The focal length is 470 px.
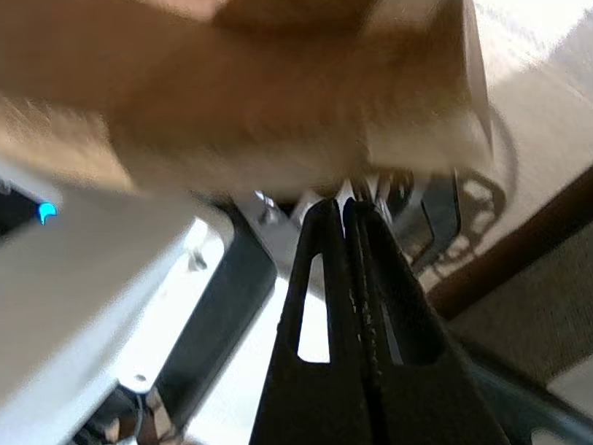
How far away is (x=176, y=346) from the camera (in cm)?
29.8

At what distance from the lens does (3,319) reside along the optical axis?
0.490 ft

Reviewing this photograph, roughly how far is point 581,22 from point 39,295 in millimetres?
681

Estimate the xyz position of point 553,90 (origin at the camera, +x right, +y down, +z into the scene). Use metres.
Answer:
(0.350, -0.180, 0.648)

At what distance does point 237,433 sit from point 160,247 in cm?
16.9

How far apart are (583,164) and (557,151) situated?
41 millimetres

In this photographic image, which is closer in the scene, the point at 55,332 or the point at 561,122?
the point at 55,332

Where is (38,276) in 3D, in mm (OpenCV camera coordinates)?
(-96, 20, 171)

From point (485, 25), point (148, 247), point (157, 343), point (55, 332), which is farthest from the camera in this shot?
point (485, 25)

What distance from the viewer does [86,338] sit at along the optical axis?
0.168 meters

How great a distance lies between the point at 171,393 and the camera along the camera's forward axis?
1.050ft

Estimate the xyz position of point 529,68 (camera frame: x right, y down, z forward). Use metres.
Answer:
(0.315, -0.209, 0.642)

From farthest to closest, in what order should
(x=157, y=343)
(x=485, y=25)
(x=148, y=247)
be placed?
(x=485, y=25), (x=157, y=343), (x=148, y=247)

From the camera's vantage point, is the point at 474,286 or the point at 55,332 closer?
the point at 55,332

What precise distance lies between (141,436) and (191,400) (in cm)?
7.1

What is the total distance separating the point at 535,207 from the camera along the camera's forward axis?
2.418 feet

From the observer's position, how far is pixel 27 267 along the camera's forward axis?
0.562ft

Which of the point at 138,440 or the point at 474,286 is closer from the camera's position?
the point at 138,440

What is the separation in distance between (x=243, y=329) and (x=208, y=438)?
110 mm

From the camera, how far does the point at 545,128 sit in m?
0.676

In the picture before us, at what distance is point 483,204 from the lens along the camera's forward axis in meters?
0.761

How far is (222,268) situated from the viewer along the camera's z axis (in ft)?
0.856

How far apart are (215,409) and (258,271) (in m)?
0.114
